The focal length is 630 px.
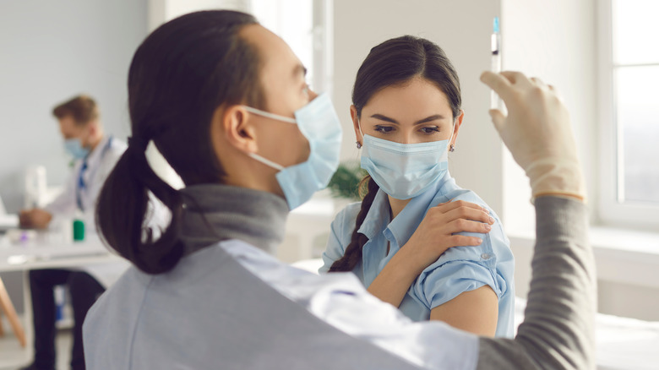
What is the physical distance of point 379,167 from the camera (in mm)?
1204

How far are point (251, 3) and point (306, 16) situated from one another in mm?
554

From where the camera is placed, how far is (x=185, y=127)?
2.62ft

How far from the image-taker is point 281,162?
0.85 meters

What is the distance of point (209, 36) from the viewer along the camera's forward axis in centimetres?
79

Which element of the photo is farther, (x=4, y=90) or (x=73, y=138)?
(x=4, y=90)

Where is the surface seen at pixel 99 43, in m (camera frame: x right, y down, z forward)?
(-1.96, -1.21, 5.36)

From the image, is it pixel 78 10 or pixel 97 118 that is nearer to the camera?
pixel 97 118

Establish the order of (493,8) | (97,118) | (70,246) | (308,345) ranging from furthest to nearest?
(97,118)
(70,246)
(493,8)
(308,345)

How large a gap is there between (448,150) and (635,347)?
1113 millimetres

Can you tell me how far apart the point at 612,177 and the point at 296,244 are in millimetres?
2135

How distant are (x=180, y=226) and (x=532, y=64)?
7.68 ft

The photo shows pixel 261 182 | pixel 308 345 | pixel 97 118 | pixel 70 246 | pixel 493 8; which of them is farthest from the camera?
pixel 97 118

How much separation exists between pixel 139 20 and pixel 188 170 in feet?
16.9

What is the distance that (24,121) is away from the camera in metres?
5.02

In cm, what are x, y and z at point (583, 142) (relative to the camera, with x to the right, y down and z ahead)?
(119, -20, 296)

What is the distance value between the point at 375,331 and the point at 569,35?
2616 mm

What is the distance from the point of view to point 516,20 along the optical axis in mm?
2703

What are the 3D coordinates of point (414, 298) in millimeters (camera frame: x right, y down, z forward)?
(144, 193, 1065)

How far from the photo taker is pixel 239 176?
83 centimetres

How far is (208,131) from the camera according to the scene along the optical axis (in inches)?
31.3

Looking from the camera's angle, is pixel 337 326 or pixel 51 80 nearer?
pixel 337 326

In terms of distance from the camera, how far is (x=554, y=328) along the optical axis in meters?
0.66
